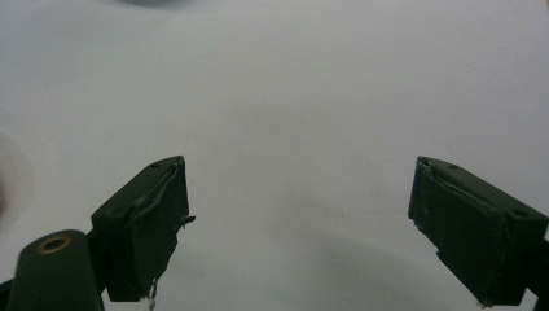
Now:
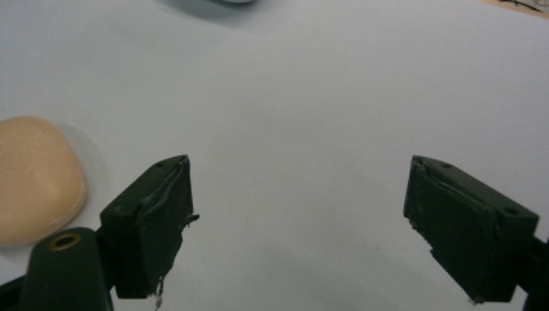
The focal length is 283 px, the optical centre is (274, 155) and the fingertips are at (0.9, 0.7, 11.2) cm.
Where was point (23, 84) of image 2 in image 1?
out of view
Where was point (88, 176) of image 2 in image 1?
[8, 180]
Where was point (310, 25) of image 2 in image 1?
out of view
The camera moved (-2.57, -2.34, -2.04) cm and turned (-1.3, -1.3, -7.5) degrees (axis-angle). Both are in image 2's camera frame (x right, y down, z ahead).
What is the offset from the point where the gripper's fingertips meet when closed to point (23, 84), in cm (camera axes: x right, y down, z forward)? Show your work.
Match in image 1: out of view, so can't triangulate
Depth by eye ≈ 23.1 cm
Right of the camera ≈ -20.7 cm
Down from the camera ≈ -5.8 cm
Offset = (right, down, depth) − fingertips = (-20.7, -5.8, 23.1) − (0.9, 0.7, 11.2) = (-21.6, -6.5, 11.9) cm
Between the fingers? no
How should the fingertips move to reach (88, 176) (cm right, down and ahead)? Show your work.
Match in image 1: (8, 180)
Lens distortion: small
Without the rotation = (8, 180) rotated by (1.3, 1.3, 7.5) degrees = (19, 139)
Parallax in x = 19 − 88 = -69 px
Pixels from centre = 19 − 274 = -255 px
Depth = (focal length × move right − pixels from centre × move ahead) / parallax = (283 × (-2.57) − (-255) × (-2.04)) / (-69) = (-727.31 − 520.2) / (-69) = -1247.51 / (-69) = 18.1 cm
Right of the camera = (x − centre x) × depth / focal length = (88 − 274) × 18.1 / 283 = -11.9 cm
Down from the camera = (y − centre y) × depth / focal length = (176 − 155) × 18.1 / 283 = 1.3 cm
Offset = (right, down, depth) − fingertips = (-11.9, 1.3, 18.1) − (0.9, 0.7, 11.2) = (-12.8, 0.6, 6.9) cm
Between the fingers? no
